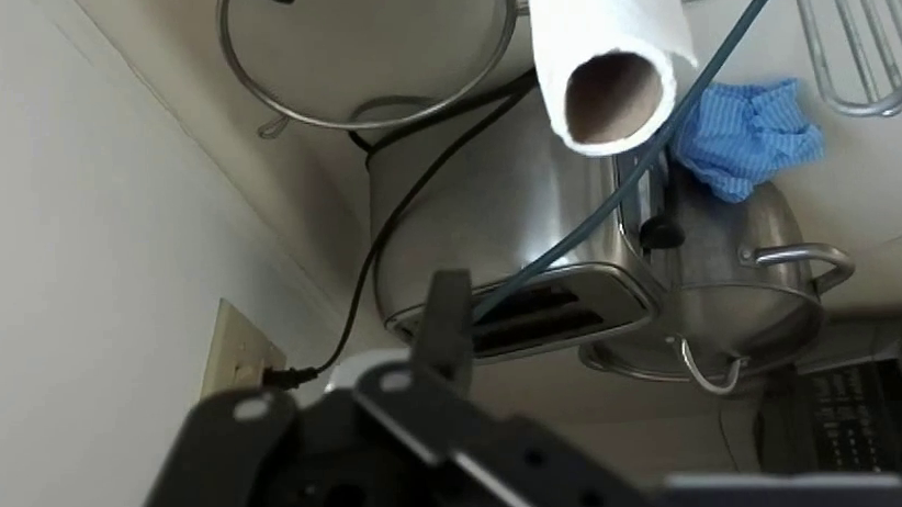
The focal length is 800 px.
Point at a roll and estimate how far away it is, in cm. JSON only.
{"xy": [613, 41], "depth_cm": 26.0}
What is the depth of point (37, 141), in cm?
46.0
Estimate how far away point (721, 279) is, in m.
0.712
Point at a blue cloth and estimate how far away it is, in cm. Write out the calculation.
Position in the image: (750, 136)
Edge pixels: (685, 165), (797, 103)
Apparent size = sqrt((797 - 685)**2 + (165 - 103)**2) = 128 px
Actual size ~ 10.9 cm
Depth = focal length * actual size / apparent size = 800 * 10.9 / 128 = 68.1 cm
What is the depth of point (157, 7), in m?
0.515
